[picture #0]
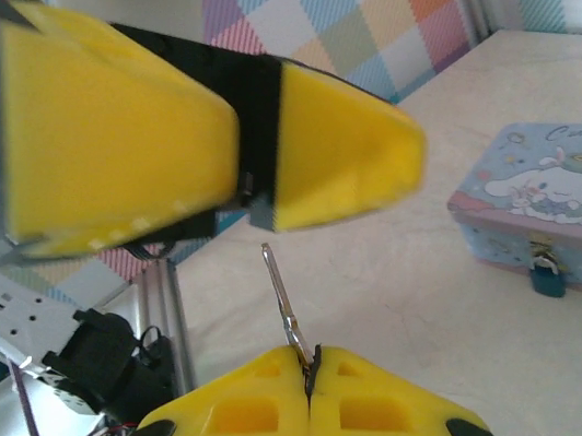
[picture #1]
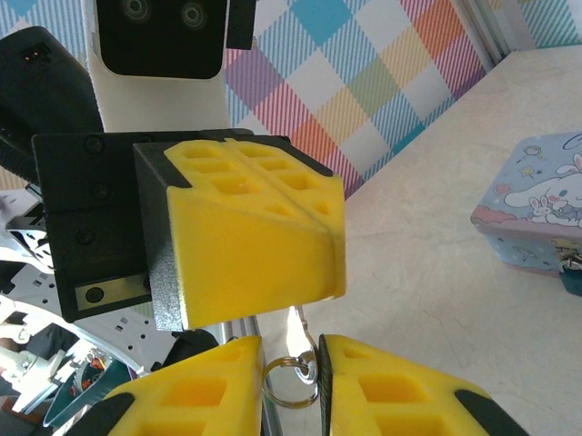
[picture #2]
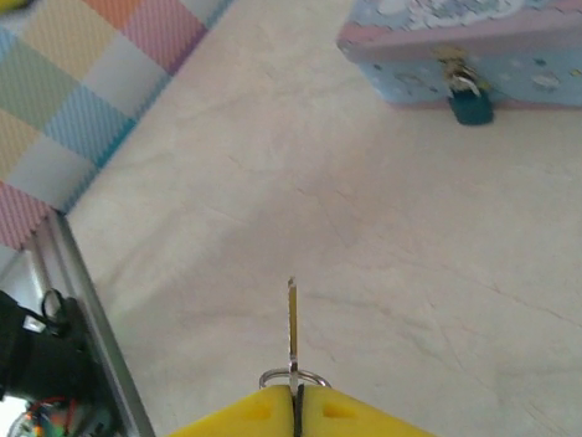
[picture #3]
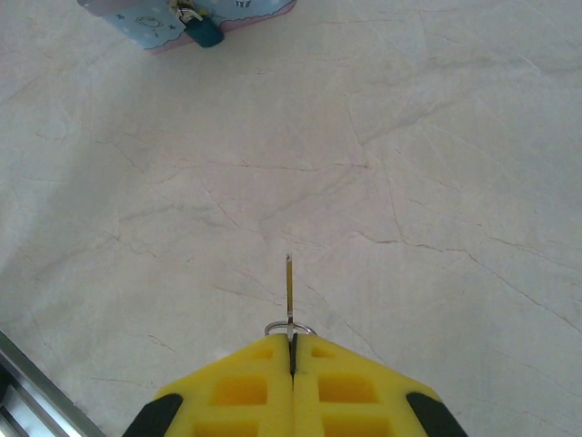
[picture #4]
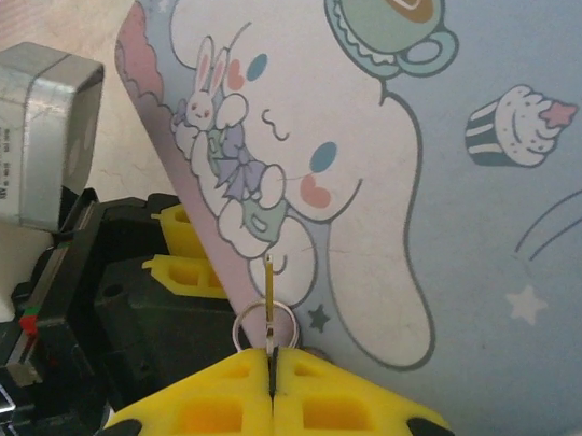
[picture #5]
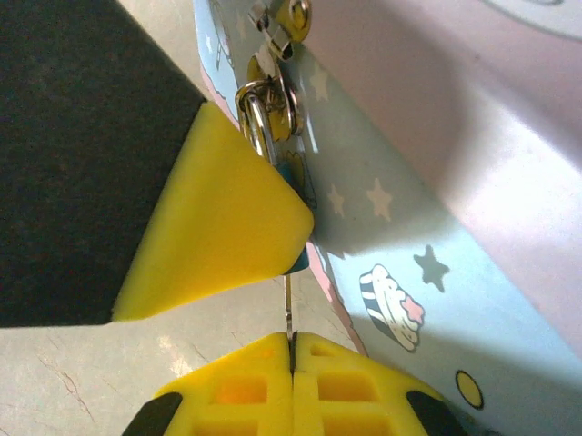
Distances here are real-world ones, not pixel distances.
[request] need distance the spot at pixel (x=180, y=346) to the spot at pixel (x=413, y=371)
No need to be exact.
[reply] 13 cm
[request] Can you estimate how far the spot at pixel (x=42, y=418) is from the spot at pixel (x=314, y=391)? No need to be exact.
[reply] 19 cm
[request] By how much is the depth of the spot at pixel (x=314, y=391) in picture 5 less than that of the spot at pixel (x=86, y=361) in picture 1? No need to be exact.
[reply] 86 cm
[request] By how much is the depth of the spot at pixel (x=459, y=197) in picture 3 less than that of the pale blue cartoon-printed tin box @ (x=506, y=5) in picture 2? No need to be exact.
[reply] 6 cm
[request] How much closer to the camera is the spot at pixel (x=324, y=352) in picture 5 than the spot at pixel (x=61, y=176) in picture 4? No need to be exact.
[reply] 2 cm
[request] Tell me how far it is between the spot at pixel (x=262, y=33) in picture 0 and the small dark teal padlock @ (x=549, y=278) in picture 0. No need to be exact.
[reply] 54 cm
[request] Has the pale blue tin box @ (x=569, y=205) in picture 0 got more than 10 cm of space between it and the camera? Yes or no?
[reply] Yes
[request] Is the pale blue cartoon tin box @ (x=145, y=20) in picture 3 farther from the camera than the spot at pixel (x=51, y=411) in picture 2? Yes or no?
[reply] No
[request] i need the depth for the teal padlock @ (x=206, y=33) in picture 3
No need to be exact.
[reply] 31 cm
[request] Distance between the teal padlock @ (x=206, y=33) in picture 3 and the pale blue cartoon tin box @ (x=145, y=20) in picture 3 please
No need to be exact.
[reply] 5 cm
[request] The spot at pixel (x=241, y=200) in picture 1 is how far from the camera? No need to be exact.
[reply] 8 cm
